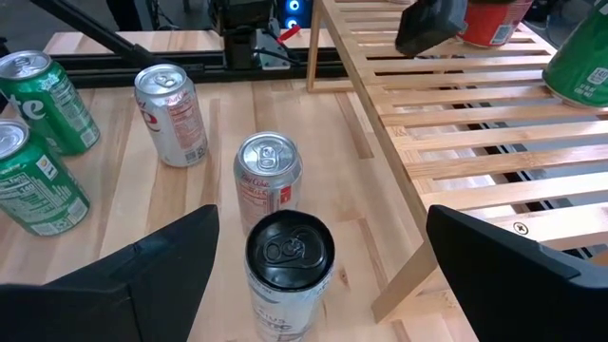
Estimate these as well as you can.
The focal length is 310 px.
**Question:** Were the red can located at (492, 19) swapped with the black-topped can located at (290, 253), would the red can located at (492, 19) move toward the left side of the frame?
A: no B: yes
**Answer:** B

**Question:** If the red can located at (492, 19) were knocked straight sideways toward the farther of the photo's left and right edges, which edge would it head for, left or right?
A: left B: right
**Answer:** A

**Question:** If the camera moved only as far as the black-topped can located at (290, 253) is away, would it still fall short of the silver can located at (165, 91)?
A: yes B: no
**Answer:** A

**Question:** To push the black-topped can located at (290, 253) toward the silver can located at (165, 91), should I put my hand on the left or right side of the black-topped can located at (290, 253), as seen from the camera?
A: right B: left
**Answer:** A

